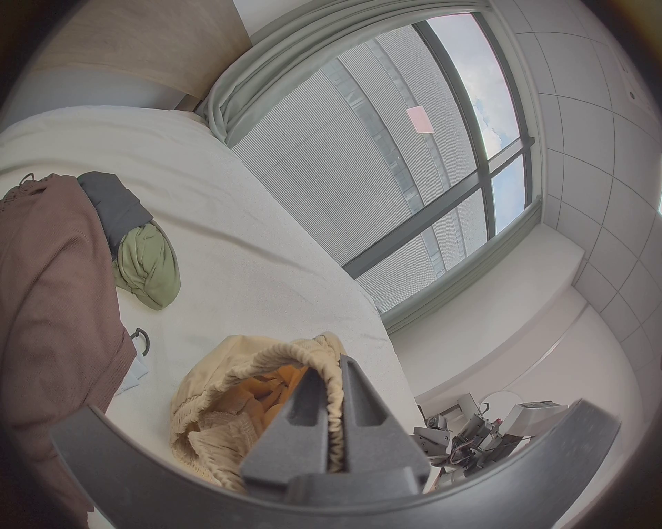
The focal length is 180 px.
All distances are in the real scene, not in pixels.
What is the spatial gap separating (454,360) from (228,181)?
233.6cm

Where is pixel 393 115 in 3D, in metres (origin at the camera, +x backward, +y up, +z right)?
(-0.948, 1.010, 0.426)

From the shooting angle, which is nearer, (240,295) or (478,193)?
(240,295)

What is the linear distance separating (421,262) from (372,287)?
53.2 cm

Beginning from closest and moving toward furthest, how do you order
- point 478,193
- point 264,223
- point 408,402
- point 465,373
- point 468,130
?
point 264,223 < point 408,402 < point 468,130 < point 478,193 < point 465,373

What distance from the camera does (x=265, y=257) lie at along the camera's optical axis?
1.781ft

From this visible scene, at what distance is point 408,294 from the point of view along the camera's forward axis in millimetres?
1829

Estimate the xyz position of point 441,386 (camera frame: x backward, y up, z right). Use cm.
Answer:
(-152.6, -133.6, 121.2)

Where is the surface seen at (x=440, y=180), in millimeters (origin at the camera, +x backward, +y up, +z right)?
(-1308, 724, 949)

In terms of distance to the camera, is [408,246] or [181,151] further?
[408,246]

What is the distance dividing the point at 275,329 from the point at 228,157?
863 millimetres

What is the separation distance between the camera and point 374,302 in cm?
177.9

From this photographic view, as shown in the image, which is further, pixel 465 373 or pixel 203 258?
pixel 465 373

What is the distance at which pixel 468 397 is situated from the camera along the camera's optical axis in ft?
4.586

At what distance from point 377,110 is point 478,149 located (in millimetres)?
1025

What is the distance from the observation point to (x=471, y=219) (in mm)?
1460

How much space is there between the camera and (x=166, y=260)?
20.9 cm

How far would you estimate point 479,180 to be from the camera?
1222 mm

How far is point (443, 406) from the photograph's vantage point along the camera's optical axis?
5.438 feet

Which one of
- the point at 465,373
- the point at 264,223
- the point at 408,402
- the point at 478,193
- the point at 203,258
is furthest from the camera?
the point at 465,373

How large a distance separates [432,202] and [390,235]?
0.500 metres

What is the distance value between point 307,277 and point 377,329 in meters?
0.732

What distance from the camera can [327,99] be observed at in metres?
0.837
